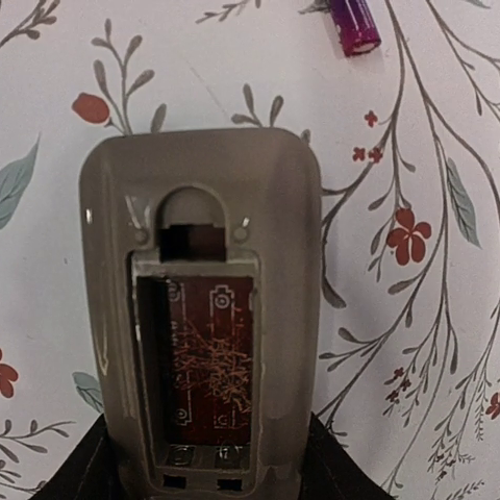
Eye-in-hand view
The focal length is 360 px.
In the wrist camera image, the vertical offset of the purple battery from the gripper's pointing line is 4.3in up.
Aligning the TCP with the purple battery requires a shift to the right.
